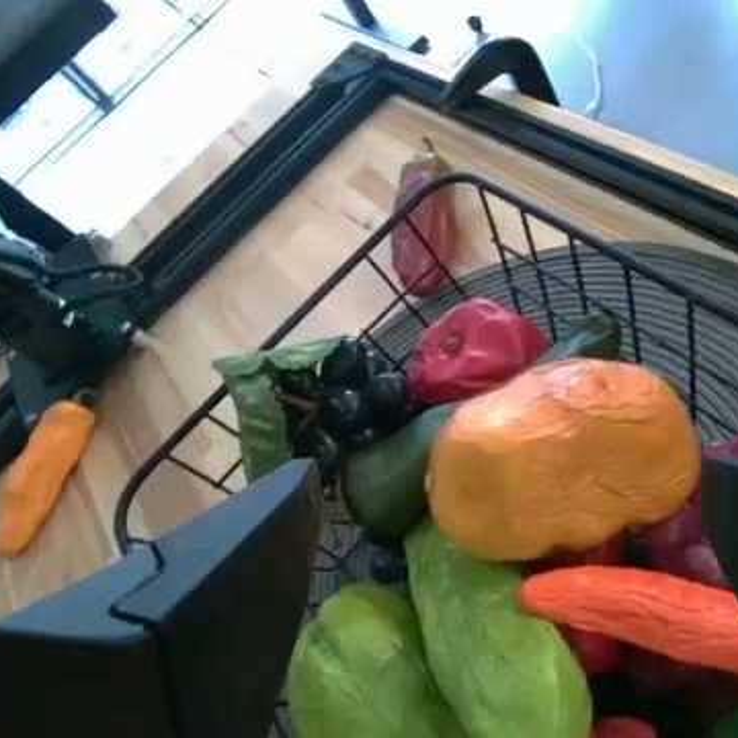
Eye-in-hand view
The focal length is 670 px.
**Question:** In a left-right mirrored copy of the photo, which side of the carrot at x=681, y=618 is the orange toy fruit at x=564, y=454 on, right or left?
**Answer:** right

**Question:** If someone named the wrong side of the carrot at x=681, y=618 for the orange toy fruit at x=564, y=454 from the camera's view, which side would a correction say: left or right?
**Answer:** left

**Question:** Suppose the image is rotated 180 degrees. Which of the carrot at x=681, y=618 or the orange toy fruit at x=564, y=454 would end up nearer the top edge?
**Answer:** the carrot

